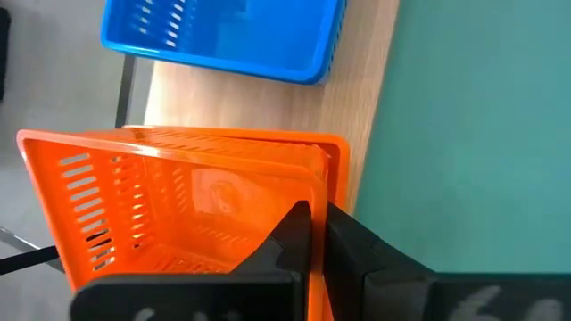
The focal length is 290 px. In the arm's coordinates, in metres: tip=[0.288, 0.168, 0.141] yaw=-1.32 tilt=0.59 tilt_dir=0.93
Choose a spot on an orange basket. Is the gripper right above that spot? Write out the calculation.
Orange basket: at (178, 201)
Going straight down, the gripper lands at: (364, 202)
Error right in the image ≈ -0.097 m
Error up in the image ≈ 0.002 m
Image right, in the arm's axes = (cos(yaw), sin(yaw)) = (cos(-1.32), sin(-1.32)) = (0.248, -0.969)
Image up, in the arm's axes = (-sin(yaw), cos(yaw)) = (0.969, 0.248)
Move = error right × image right + error up × image up = -0.097 × (0.248, -0.969) + 0.002 × (0.969, 0.248) = (-0.022, 0.094) m
Target = tip + move = (0.288, 0.168) + (-0.022, 0.094) = (0.266, 0.262) m
Distance to move = √((-0.022)² + 0.094²) = 0.097 m
Lined up (within 0.02 m)? 0.097 ≥ 0.02, so no
